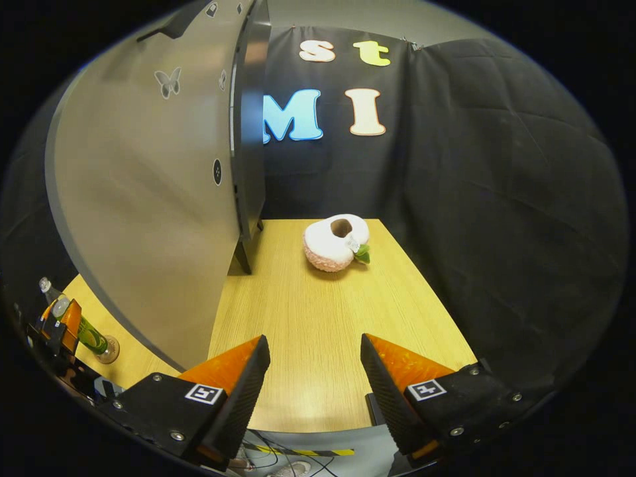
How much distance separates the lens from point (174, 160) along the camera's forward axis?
0.150 metres

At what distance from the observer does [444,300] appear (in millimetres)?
757

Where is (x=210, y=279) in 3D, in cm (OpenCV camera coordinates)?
(-13.9, 5.9, 24.4)

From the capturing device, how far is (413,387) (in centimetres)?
6.2

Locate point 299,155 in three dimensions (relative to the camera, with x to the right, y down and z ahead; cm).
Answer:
(-7.5, -40.1, 83.4)

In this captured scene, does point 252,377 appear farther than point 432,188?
No

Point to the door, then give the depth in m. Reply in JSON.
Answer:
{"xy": [152, 199], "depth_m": 0.123}

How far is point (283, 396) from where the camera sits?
0.234 meters

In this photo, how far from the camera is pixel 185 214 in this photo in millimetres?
184

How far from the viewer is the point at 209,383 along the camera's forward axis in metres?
0.070

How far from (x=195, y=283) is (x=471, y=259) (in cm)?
83.8

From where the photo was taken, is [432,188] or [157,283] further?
[432,188]

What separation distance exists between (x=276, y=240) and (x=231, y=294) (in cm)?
26.4

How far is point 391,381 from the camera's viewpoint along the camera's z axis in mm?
76

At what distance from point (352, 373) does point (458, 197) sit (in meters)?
0.756

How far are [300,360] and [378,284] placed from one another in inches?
10.68

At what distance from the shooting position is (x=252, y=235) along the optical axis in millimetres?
451

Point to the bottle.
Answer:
(89, 335)

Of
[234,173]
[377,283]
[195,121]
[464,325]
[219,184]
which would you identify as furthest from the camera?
[464,325]

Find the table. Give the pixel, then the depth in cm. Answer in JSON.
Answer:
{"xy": [317, 317], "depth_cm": 39.0}
